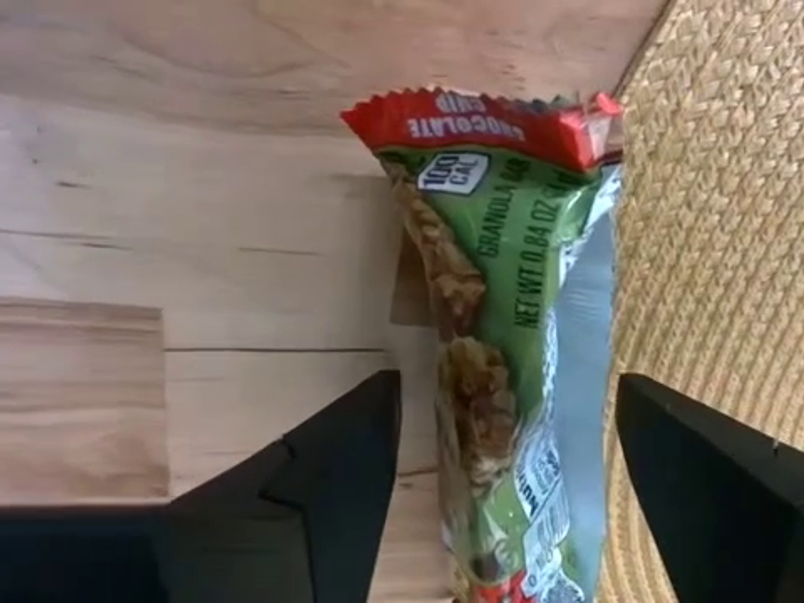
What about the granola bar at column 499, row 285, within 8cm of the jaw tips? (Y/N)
Y.
